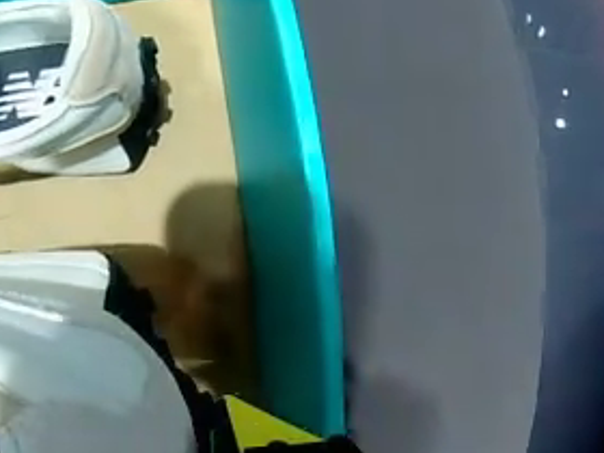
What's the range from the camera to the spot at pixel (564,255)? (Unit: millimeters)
approx. 401 millimeters
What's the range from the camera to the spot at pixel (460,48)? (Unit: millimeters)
approx. 358 millimeters
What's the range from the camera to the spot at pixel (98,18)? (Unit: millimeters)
approx. 154 millimeters
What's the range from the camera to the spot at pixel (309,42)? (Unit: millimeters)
approx. 317 millimeters
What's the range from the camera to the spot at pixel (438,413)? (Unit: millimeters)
approx. 362 millimeters
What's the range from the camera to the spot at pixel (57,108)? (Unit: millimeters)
approx. 169 millimeters
